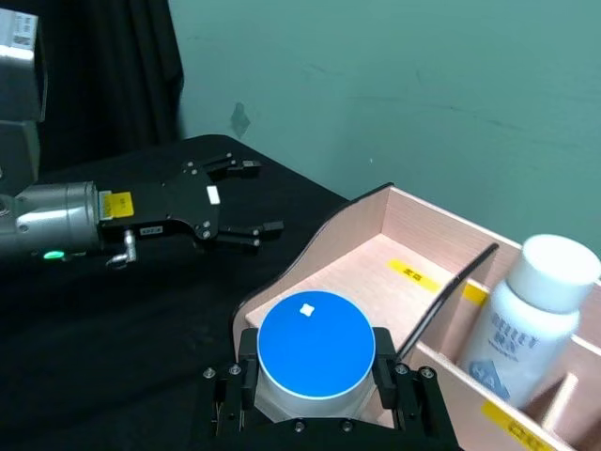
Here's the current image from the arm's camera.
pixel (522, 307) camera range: 0.192 m
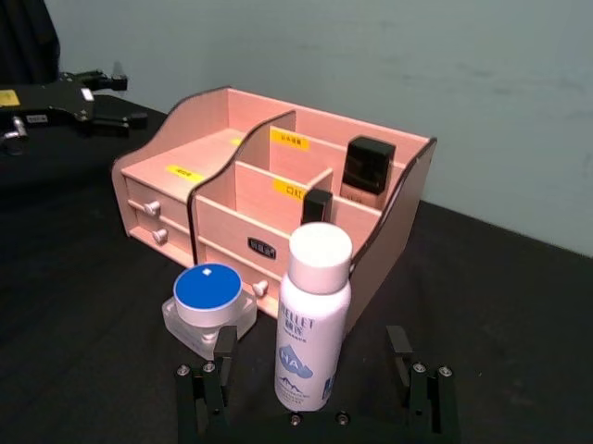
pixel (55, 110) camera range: 0.390 m
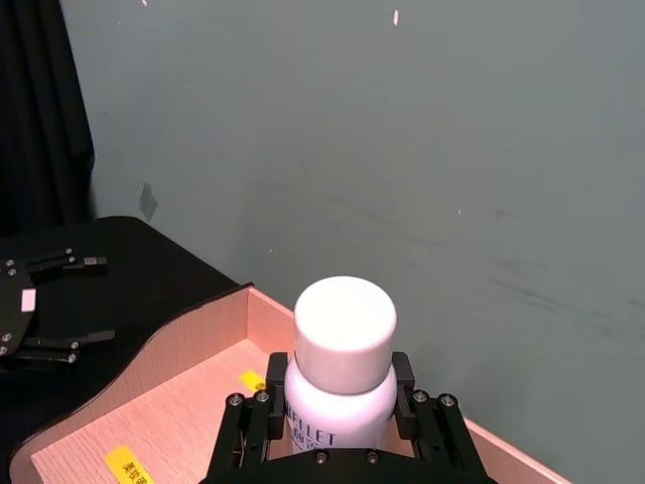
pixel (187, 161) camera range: 0.619 m
